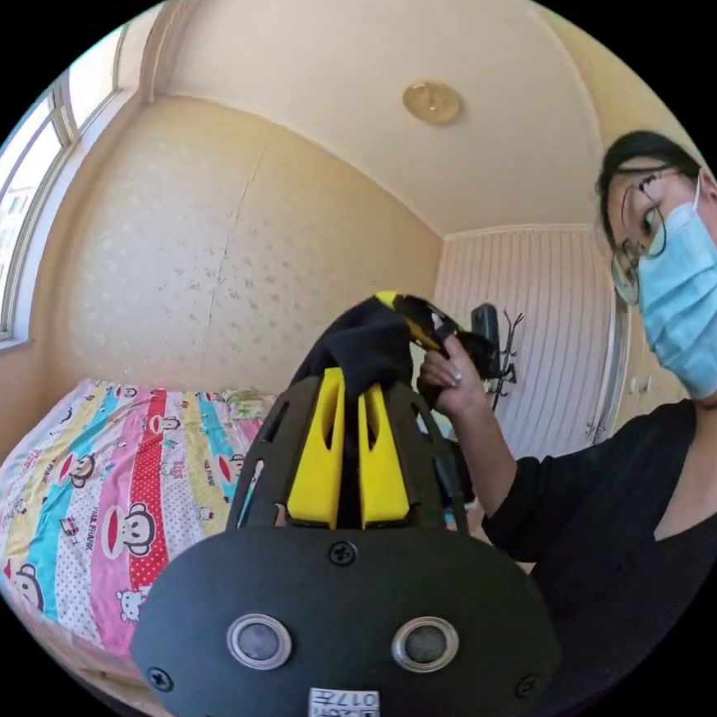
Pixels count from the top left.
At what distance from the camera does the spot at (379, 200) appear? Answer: 2.017 m
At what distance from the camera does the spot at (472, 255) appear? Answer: 2.463 m
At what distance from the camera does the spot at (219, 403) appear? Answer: 1.337 m
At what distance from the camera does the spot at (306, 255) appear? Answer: 1.740 m
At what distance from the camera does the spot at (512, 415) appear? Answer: 1.990 m
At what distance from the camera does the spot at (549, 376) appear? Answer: 1.777 m
